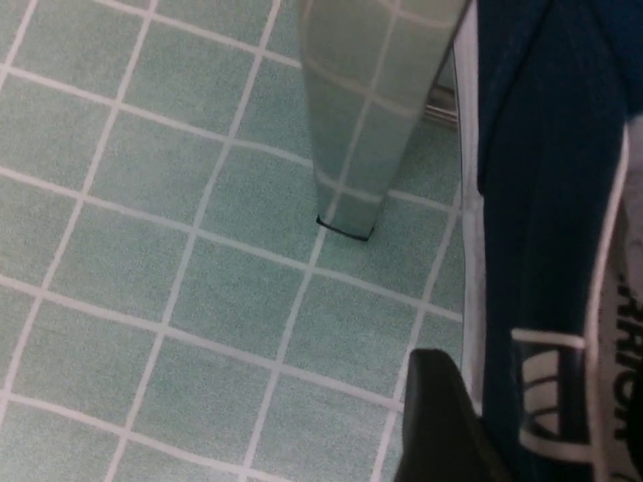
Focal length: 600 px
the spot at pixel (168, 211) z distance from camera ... 24 centimetres
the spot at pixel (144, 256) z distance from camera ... 24 centimetres
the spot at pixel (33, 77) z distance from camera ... 25 centimetres
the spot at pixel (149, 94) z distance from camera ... 25 centimetres
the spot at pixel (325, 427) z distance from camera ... 23 centimetres
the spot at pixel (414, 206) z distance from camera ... 24 centimetres
